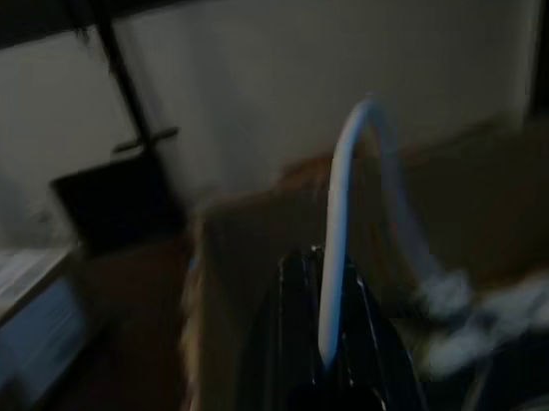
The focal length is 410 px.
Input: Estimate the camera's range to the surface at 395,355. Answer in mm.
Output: 70 mm
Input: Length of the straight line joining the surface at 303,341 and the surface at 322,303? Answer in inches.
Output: 0.3 in
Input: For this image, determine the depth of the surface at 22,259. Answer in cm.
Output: 51.0 cm
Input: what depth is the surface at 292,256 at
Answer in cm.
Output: 9.1 cm
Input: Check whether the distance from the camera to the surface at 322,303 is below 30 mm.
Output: no
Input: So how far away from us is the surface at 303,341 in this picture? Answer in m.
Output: 0.070 m
